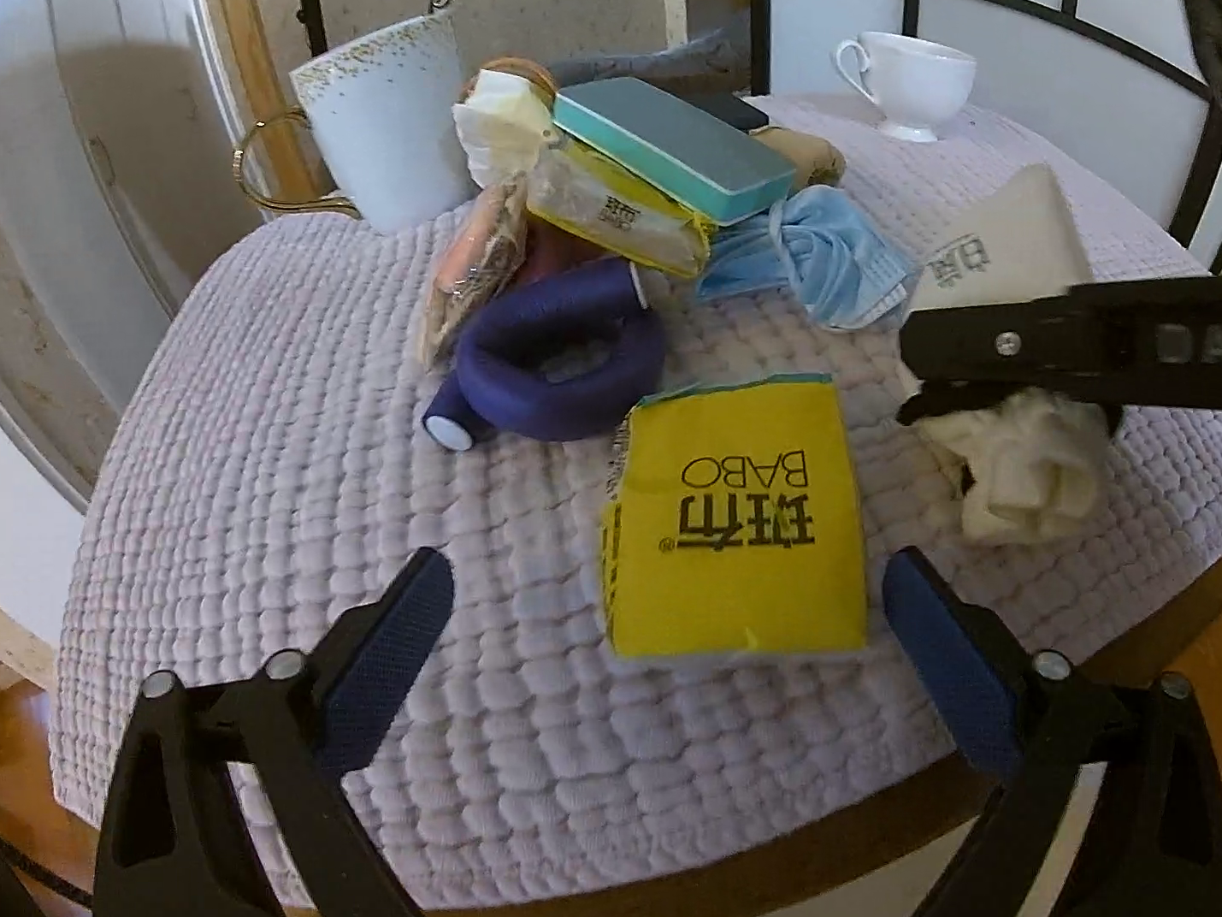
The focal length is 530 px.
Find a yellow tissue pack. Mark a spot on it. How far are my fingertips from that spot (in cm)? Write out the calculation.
Where the fingertips would meet: at (664, 553), depth ≈ 13.1 cm
Yellow tissue pack: at (734, 533), depth ≈ 10.9 cm
Ahead = object depth - fingertip depth = 10.9 - 13.1 = -2.2 cm
Right of the fingertips ≈ 1.5 cm
Down from the fingertips ≈ -1.0 cm
Distance = √(ahead² + right² + down²) = √((-2.2)² + 1.5² + (-1.0)²) = 2.8 cm
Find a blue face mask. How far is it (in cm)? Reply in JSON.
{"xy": [814, 243], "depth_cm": 15.3}
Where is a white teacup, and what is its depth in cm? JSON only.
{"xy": [377, 100], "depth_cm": 18.4}
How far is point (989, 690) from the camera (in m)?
0.063
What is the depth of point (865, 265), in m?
0.151
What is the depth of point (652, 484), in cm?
12.0
